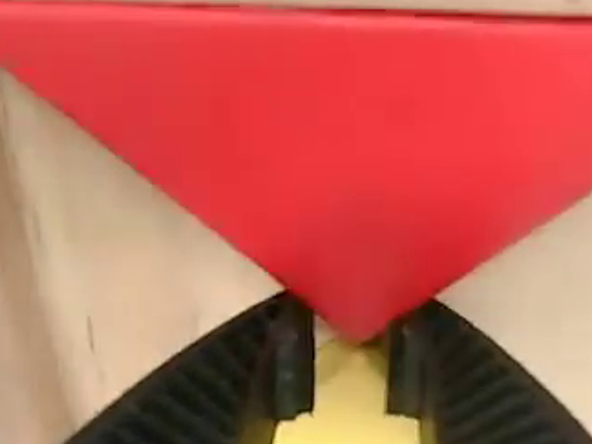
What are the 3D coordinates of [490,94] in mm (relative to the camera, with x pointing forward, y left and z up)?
(108, -26, 17)

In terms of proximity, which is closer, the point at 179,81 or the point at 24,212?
the point at 179,81

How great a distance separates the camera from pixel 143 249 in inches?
5.31

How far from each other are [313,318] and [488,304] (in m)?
0.030

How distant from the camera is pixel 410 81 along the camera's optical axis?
0.106 meters

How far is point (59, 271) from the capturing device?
0.457 ft

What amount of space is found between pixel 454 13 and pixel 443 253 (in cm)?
3.8

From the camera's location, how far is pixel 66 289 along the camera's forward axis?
0.142m

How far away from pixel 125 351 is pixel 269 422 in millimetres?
44

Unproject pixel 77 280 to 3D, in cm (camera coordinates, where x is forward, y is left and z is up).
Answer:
(14.0, 3.6, -1.0)

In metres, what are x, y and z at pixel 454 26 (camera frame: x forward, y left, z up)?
(0.102, -0.020, 0.024)

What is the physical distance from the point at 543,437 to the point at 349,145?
4.5cm

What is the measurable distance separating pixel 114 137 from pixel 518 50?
0.054 metres

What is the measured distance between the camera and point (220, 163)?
0.374 ft

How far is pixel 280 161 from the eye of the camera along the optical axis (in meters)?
0.114

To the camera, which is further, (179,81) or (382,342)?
(382,342)

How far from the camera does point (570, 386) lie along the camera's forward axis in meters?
0.146

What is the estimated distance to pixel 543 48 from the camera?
104 millimetres

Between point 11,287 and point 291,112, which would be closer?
point 291,112

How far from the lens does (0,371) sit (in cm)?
14.5
